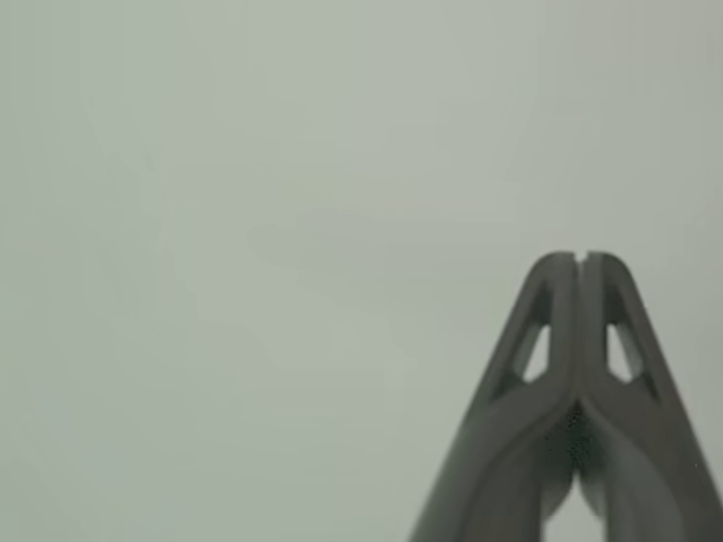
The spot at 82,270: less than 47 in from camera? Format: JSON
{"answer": true}
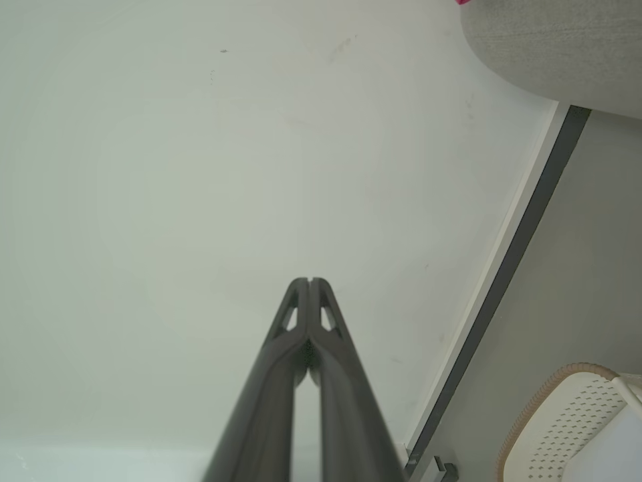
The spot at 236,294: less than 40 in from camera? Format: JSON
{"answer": true}
